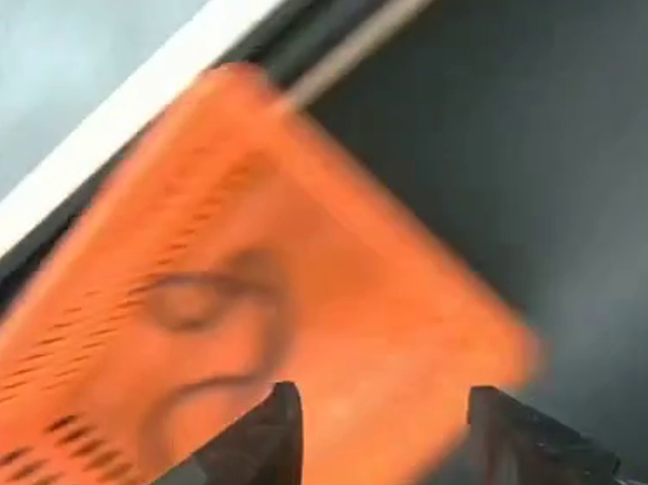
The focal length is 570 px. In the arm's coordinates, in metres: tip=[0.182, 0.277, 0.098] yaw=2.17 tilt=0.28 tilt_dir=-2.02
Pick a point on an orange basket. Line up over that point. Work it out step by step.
Orange basket: at (211, 341)
Going straight down, the gripper lands at: (404, 335)
Error right in the image ≈ -0.074 m
Error up in the image ≈ -0.003 m
Image right, in the arm's axes = (cos(yaw), sin(yaw)) = (cos(2.17), sin(2.17)) = (-0.564, 0.826)
Image up, in the arm's axes = (-sin(yaw), cos(yaw)) = (-0.826, -0.564)
Move = error right × image right + error up × image up = -0.074 × (-0.564, 0.826) + (-0.003) × (-0.826, -0.564) = (0.044, -0.059) m
New position = tip + move = (0.182, 0.277) + (0.044, -0.059) = (0.226, 0.218) m
Distance to move = √(0.044² + (-0.059)²) = 0.074 m
Already lined up (within 0.02 m)? 0.074 ≥ 0.02, so no
